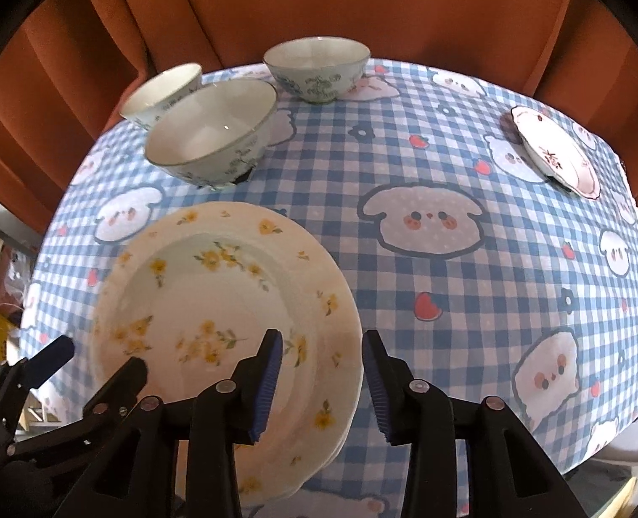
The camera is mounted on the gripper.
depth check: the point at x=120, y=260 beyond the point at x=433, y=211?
No
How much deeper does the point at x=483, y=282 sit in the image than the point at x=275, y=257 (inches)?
1 inch
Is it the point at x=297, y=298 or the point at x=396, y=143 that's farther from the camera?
The point at x=396, y=143
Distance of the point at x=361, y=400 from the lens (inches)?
6 inches
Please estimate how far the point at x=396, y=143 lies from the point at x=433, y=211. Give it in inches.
4 inches
